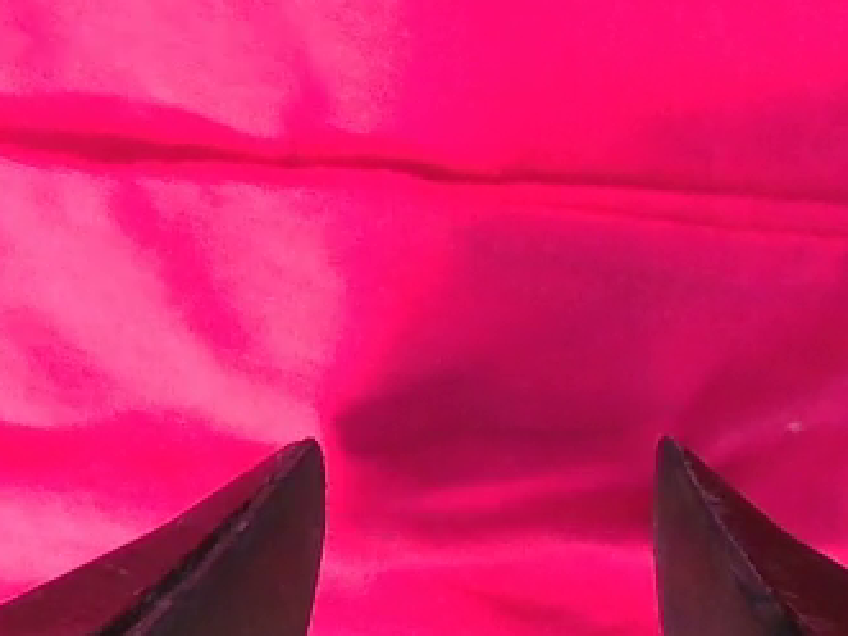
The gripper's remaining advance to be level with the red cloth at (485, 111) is 1.0in.
